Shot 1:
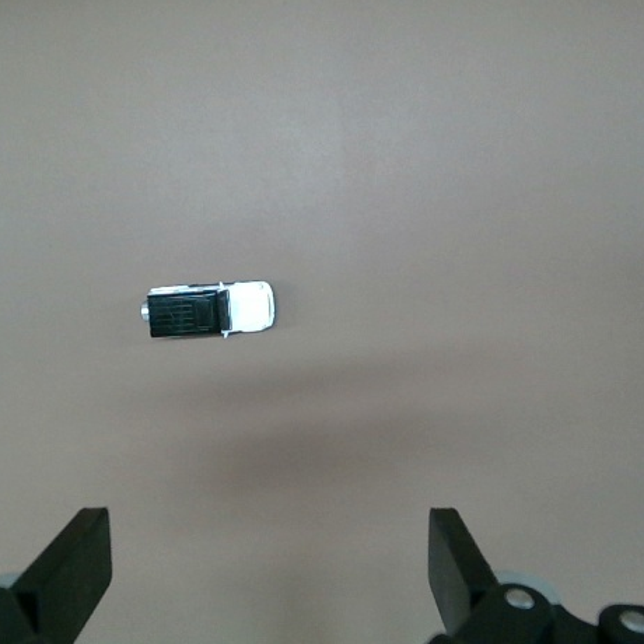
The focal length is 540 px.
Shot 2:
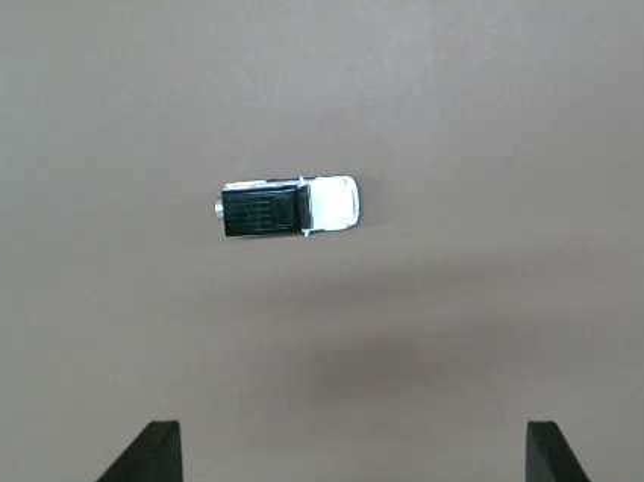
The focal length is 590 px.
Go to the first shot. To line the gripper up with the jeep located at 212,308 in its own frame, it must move 3.4 cm up.
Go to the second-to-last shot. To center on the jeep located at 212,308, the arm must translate left.
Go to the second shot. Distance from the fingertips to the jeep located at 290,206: 39.1 cm.
